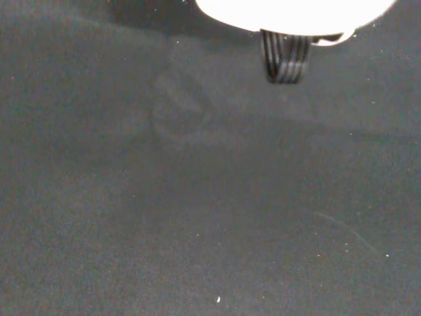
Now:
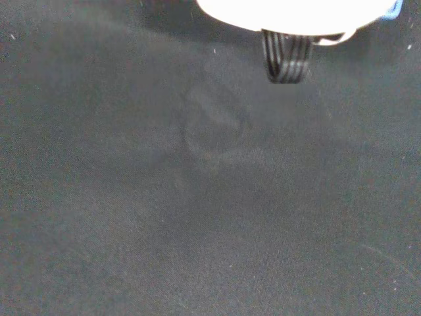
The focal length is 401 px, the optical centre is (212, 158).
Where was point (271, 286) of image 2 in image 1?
[234, 252]
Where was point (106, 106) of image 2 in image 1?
[78, 94]
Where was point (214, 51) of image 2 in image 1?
[177, 42]
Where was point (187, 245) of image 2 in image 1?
[157, 218]
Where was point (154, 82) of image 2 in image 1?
[122, 71]
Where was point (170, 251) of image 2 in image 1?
[141, 224]
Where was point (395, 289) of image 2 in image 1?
[346, 251]
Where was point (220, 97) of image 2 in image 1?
[183, 83]
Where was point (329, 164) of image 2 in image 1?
[284, 141]
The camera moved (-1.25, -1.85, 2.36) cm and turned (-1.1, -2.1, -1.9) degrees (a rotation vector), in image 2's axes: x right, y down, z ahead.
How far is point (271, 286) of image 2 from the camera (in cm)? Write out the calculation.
In image 1: (234, 252)
Lens distortion: small
Corrected for the turn = (234, 252) rotated by (1.1, 2.1, 1.9) degrees = (246, 245)
Disparity in y = 245 − 286 = -41 px
Pixels from centre = 245 − 158 = 87 px
Depth = (focal length × move down − pixels from centre × move ahead) / disparity = (401 × (-1.85) − 87 × 2.36) / (-41) = (-741.85 − 205.32) / (-41) = -947.17 / (-41) = 23.1 cm
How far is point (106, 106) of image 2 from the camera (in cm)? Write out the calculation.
In image 1: (78, 94)
Lens distortion: small
Corrected for the turn = (78, 94) rotated by (1.1, 2.1, 1.9) degrees = (96, 83)
Disparity in y = 83 − 106 = -23 px
Pixels from centre = 83 − 158 = -75 px
Depth = (focal length × move down − pixels from centre × move ahead) / disparity = (401 × (-1.85) − (-75) × 2.36) / (-23) = (-741.85 − (-177)) / (-23) = -564.85 / (-23) = 24.6 cm
